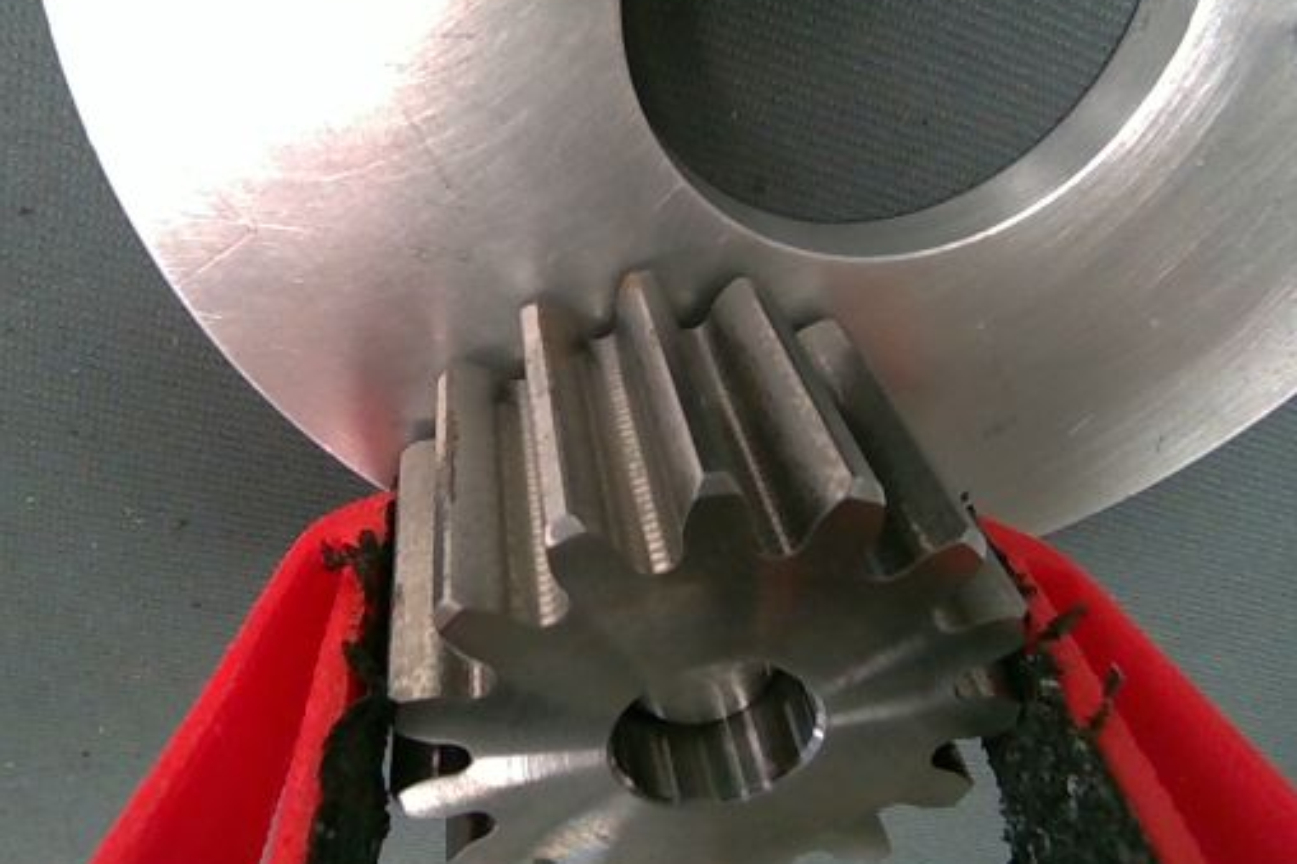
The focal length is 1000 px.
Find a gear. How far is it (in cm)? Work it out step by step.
Pixel: (702, 633)
Edge pixels: (396, 587), (1012, 587)
Size in pixels = 1012 - 396 = 616 px
Physical size ≈ 4.7 cm
Distance = focal length · physical size / size in pixels = 1000 · 4.7 / 616 = 7.6 cm
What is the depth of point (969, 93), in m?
0.095
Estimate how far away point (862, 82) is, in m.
0.093
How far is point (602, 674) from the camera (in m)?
0.071
